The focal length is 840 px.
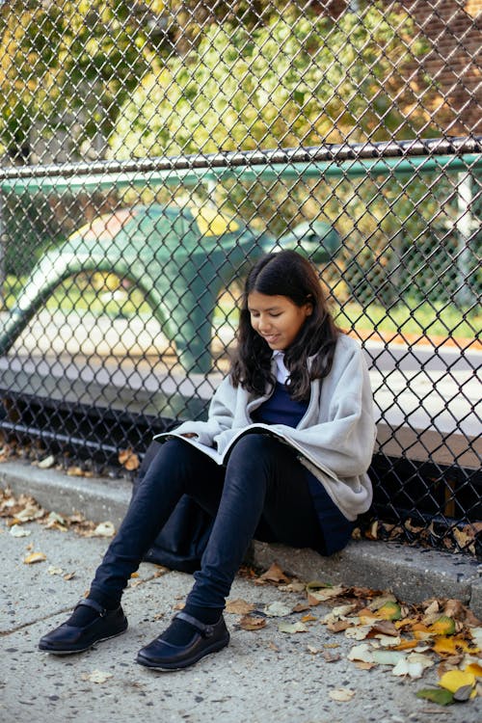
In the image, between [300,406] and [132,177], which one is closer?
[300,406]

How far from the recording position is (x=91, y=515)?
3.98 meters

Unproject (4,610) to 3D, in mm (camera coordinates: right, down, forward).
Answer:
(-867, 913, 3066)

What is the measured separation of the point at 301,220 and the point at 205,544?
4.68m

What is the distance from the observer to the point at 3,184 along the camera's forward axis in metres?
4.56

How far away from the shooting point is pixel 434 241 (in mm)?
7152

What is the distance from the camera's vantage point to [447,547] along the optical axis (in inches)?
121

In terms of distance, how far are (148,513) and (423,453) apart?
1.15 m

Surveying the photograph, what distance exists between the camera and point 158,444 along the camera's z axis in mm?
3318

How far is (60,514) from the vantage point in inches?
162

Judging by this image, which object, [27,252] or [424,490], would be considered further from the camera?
[27,252]

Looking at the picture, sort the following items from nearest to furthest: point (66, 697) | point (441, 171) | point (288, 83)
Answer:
point (66, 697) < point (441, 171) < point (288, 83)

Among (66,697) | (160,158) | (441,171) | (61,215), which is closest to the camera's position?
(66,697)

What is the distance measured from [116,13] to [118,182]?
778 mm

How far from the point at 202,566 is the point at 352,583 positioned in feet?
2.32

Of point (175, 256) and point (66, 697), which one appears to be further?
point (175, 256)

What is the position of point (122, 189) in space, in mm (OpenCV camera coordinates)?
(-611, -891, 4332)

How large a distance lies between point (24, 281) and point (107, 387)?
1226 millimetres

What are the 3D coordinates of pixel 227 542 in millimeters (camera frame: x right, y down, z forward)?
(-44, 565, 2615)

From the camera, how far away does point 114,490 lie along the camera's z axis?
396cm

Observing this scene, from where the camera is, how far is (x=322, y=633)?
2770 millimetres

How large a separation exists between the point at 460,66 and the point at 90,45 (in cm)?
805

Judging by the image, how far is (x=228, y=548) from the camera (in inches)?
103
